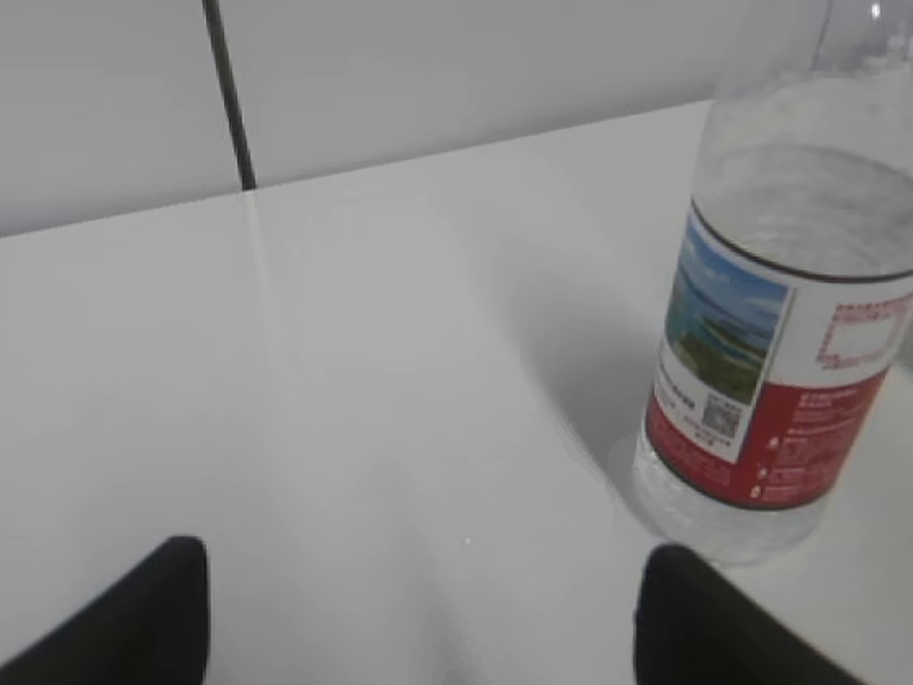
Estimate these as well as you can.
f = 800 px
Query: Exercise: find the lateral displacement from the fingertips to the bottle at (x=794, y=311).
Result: right by 8.9 cm
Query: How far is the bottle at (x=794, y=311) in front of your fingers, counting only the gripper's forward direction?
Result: around 8.9 cm
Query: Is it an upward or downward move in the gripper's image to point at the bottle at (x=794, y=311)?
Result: up
